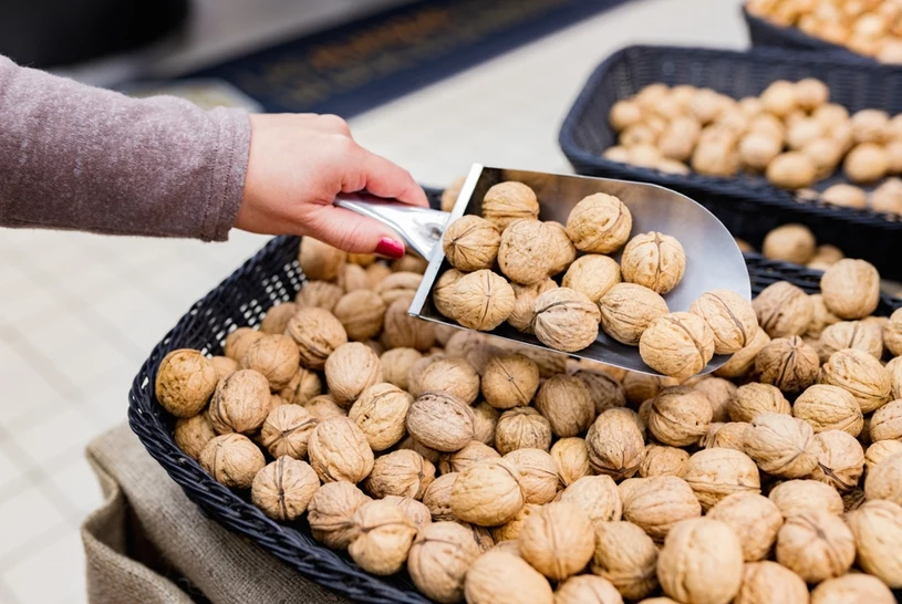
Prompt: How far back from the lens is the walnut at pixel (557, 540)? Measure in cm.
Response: 53.2 cm.

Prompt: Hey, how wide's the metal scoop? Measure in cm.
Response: 10.2 cm.

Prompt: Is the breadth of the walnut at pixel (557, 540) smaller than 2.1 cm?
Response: No.

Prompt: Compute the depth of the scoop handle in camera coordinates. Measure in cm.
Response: 68.1 cm.

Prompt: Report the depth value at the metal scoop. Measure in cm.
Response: 68.5 cm.

